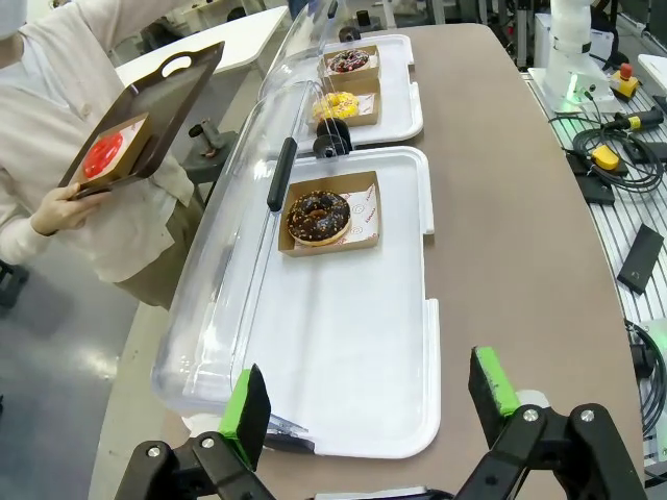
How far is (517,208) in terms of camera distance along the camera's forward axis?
0.500 m

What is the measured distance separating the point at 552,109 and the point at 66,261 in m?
2.738

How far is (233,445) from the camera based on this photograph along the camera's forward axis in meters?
0.104

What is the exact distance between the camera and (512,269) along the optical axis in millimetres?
450

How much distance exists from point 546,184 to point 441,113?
0.250 metres

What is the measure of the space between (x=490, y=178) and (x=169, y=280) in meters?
0.791

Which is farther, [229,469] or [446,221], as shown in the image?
[446,221]

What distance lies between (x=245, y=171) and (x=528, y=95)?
0.605 meters

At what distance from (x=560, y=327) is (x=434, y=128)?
410 millimetres

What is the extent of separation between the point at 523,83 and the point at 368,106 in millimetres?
343

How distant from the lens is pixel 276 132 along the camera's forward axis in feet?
1.304

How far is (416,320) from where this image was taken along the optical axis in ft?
1.433

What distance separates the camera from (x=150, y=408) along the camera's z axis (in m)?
1.382

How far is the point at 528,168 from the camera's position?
1.762 ft

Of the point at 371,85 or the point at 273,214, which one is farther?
the point at 371,85

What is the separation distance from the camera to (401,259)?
19.24 inches

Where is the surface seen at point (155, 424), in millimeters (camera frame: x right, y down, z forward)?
(-729, 698, 1337)

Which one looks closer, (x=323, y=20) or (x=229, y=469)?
(x=229, y=469)

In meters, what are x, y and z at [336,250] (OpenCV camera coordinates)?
(0.005, -0.007, 0.505)

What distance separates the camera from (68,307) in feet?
6.113

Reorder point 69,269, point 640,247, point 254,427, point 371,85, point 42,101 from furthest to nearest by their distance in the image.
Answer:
1. point 69,269
2. point 371,85
3. point 640,247
4. point 42,101
5. point 254,427

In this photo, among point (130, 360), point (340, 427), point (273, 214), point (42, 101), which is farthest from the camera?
point (130, 360)

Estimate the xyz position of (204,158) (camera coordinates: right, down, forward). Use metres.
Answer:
(-0.567, -0.429, 1.579)
